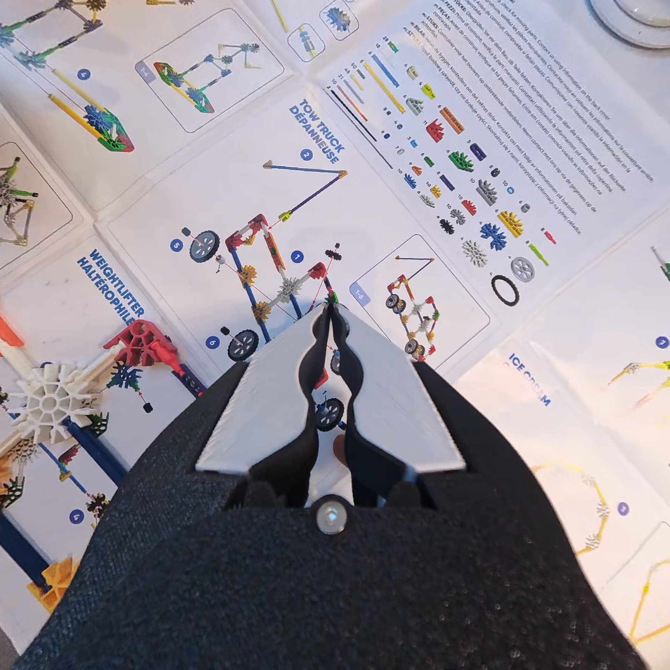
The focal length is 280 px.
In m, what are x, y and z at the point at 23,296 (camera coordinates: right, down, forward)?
(-0.160, -0.020, 0.145)

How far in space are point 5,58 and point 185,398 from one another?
0.211 m

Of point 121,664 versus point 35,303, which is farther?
point 35,303

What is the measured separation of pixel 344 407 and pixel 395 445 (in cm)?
8.2

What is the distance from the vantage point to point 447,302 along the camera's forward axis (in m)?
0.158

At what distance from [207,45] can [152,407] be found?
205 mm

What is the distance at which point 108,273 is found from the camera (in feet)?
0.488

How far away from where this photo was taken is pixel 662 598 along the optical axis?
0.145 meters

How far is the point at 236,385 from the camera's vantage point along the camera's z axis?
0.086 metres

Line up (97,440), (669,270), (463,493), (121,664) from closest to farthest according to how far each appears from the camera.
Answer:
(121,664)
(463,493)
(97,440)
(669,270)

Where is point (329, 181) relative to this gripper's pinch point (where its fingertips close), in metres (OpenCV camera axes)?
(-0.003, -0.073, 0.007)

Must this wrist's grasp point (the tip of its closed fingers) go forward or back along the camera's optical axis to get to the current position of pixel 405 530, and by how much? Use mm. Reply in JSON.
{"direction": "back", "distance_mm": 103}

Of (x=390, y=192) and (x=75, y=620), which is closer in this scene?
(x=75, y=620)

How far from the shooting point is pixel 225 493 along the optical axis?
5.9 centimetres

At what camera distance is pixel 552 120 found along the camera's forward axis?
17.0cm

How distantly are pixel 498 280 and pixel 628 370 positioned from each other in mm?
87

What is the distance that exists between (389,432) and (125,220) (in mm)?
173

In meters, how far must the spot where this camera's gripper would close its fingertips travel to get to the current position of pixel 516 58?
0.191

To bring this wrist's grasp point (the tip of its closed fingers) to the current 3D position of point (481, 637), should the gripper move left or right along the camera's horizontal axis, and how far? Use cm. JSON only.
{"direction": "right", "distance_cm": 2.0}

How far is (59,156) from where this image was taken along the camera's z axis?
5.97 inches

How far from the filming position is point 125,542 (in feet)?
0.168

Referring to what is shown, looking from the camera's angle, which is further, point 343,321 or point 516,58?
point 516,58

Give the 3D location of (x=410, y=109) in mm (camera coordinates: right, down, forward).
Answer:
(45, -134, 167)

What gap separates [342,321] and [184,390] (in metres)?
0.092

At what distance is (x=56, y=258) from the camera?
147 millimetres

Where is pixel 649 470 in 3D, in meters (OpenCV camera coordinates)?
(0.170, 0.073, 0.152)

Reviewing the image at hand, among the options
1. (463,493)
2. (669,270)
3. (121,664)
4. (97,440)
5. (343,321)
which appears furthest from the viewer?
(669,270)
